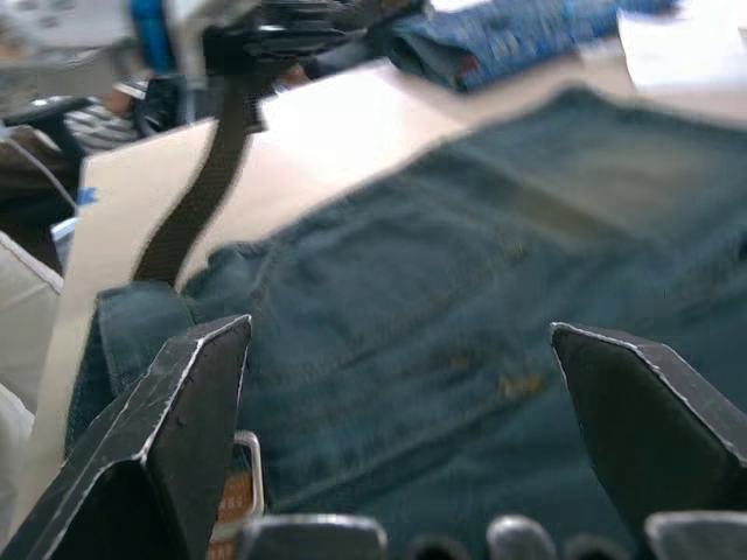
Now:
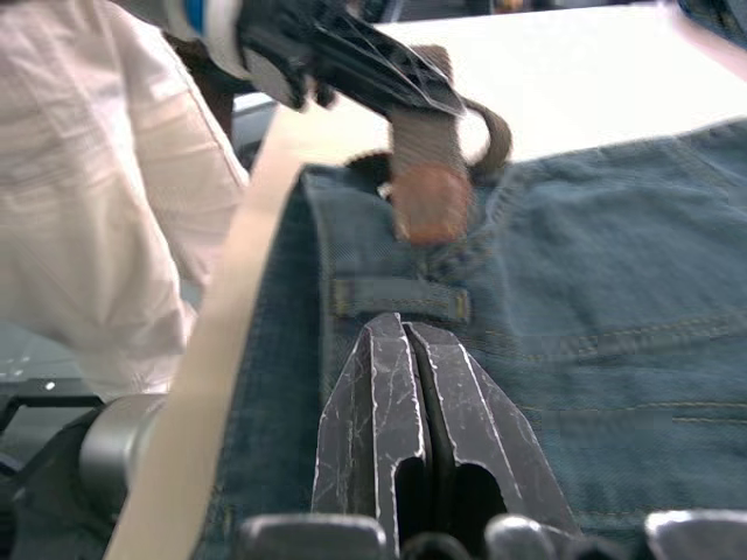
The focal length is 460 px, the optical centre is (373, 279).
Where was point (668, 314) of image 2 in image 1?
[399, 307]
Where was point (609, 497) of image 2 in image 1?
[366, 452]
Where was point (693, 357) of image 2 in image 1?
[417, 331]
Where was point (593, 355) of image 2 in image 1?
[351, 357]
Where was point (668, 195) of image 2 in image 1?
[393, 217]
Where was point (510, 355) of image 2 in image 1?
[289, 381]
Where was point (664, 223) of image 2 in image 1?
[393, 240]
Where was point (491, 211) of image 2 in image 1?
[263, 275]
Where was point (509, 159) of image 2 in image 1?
[277, 225]
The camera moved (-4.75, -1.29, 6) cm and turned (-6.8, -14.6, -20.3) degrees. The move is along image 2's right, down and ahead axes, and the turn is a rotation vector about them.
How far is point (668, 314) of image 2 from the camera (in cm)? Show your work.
Match in image 1: (399, 307)
Lens distortion: small
Without the rotation = (399, 307) rotated by (6.8, 14.6, 20.3) degrees = (516, 282)
Disparity in x = 516 - 668 = -152 px
Pixels from centre = 516 - 373 = 143 px
Depth = (focal length · move right - pixels from centre · move ahead) / disparity = (460 · (-4.75) - 143 · 6) / (-152) = (-2185 - 858) / (-152) = -3043 / (-152) = 20.0 cm
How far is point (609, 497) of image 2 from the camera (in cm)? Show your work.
Match in image 1: (366, 452)
Lens distortion: small
Without the rotation = (366, 452) rotated by (6.8, 14.6, 20.3) degrees = (431, 402)
Disparity in x = 431 - 609 = -178 px
Pixels from centre = 431 - 373 = 58 px
Depth = (focal length · move right - pixels from centre · move ahead) / disparity = (460 · (-4.75) - 58 · 6) / (-178) = (-2185 - 348) / (-178) = -2533 / (-178) = 14.2 cm
